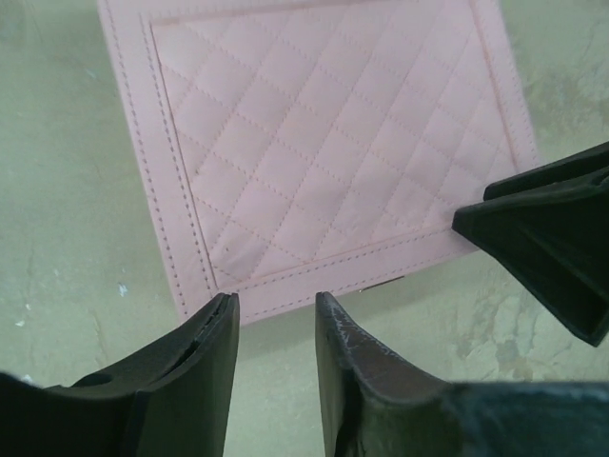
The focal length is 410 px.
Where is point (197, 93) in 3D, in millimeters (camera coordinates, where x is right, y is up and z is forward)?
(-51, 64, 194)

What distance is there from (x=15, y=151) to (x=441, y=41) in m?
0.276

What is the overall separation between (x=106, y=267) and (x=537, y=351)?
368 mm

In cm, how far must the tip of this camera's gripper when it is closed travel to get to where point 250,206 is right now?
6.4

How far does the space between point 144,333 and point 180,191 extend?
0.447 ft

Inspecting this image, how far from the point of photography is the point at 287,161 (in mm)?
205

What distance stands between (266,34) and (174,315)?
190mm

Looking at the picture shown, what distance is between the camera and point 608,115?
0.417m

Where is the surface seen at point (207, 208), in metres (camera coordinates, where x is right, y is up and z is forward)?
(-0.045, 0.009, 0.191)

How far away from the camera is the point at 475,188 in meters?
0.235

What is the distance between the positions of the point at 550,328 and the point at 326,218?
0.947 feet

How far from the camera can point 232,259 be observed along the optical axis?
19.2 centimetres

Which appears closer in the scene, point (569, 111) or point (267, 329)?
point (267, 329)

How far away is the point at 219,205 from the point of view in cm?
19.3

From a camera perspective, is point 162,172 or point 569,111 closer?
point 162,172

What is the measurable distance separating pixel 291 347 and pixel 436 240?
0.141 metres

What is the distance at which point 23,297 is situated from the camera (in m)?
0.257

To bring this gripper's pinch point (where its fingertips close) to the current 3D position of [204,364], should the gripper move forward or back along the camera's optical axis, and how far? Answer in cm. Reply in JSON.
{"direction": "back", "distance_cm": 5.5}

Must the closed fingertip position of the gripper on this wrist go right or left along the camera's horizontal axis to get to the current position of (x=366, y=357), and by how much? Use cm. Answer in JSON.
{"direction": "right", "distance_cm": 2.4}

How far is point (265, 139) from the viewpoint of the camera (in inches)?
7.96

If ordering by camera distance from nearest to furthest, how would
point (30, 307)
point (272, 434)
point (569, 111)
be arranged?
point (30, 307), point (272, 434), point (569, 111)

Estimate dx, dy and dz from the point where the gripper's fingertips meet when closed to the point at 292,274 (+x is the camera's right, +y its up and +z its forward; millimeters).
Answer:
(5, 4, 52)

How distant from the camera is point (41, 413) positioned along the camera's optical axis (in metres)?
0.039

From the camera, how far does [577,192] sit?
5.75 inches

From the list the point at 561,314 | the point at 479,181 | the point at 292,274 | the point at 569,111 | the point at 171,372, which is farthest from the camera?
the point at 569,111

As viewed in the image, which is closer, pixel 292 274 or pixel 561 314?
pixel 561 314

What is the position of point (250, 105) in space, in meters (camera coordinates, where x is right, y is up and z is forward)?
(-0.027, 0.061, 0.202)
